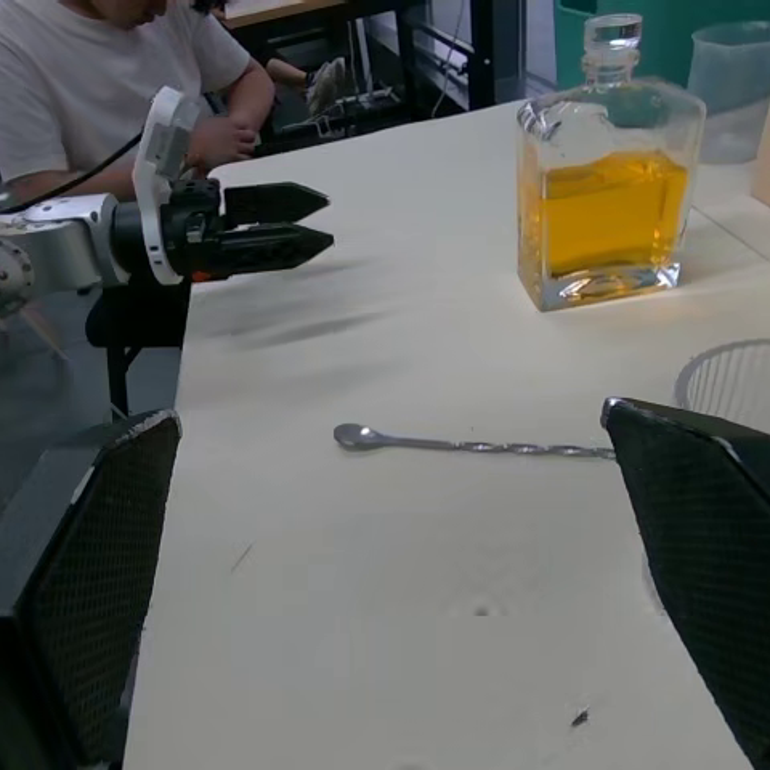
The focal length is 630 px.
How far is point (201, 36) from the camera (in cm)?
109.1
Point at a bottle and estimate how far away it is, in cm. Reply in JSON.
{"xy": [610, 145], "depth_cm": 34.8}
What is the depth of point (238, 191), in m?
0.453
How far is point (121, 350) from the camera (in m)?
1.134
